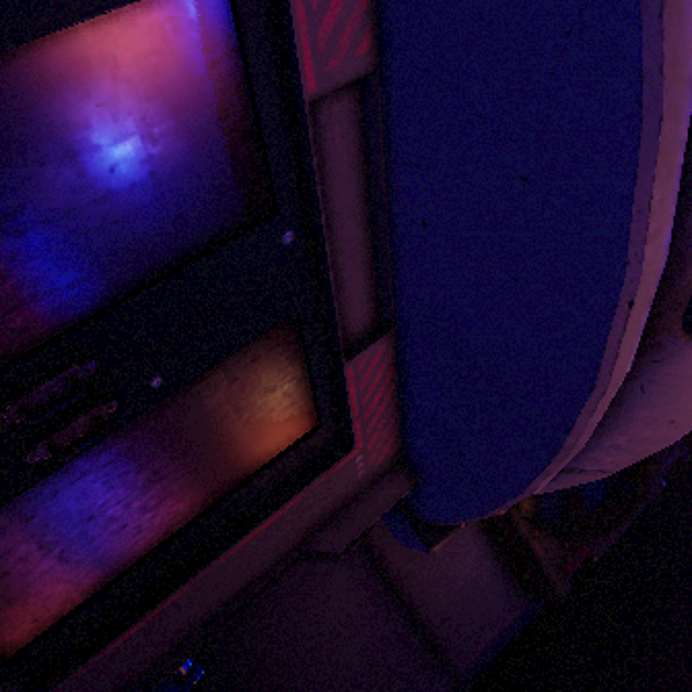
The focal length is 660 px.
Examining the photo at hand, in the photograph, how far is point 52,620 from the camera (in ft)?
9.93

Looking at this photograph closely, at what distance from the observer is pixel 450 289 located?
3020 millimetres

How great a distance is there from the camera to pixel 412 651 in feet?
33.1

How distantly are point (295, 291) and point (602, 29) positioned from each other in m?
1.61

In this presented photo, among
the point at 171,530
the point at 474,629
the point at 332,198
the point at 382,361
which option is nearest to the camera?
the point at 332,198

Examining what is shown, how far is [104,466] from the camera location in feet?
9.16

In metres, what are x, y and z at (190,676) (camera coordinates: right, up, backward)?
(-1.89, -4.04, -7.72)

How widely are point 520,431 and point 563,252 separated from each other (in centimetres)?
110

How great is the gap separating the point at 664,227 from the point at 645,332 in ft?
2.77

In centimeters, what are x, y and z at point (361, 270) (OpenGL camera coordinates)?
(8, 35, -326)

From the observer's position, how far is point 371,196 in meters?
3.03

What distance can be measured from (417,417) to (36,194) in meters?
2.47

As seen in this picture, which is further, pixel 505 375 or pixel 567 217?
pixel 505 375

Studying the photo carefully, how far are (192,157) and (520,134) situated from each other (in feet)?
3.71

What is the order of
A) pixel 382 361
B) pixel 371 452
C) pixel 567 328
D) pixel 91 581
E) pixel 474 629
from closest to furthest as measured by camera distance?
pixel 567 328
pixel 91 581
pixel 382 361
pixel 371 452
pixel 474 629

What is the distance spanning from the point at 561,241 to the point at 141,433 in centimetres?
188

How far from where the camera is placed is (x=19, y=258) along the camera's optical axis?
84.4 inches

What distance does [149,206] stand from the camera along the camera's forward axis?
2.37 meters

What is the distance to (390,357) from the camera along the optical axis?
370 centimetres

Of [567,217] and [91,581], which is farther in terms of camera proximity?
[91,581]

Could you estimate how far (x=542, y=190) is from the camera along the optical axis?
232 cm

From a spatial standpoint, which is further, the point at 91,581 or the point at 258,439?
the point at 258,439

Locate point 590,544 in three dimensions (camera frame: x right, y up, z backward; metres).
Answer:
(4.09, -3.35, -10.69)
